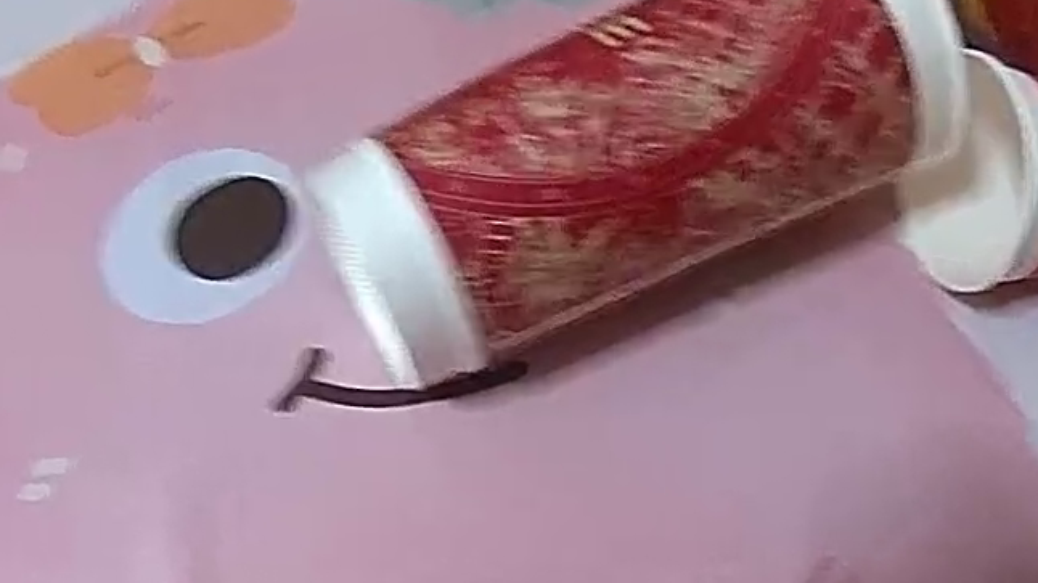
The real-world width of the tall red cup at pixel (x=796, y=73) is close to 0.07 meters.
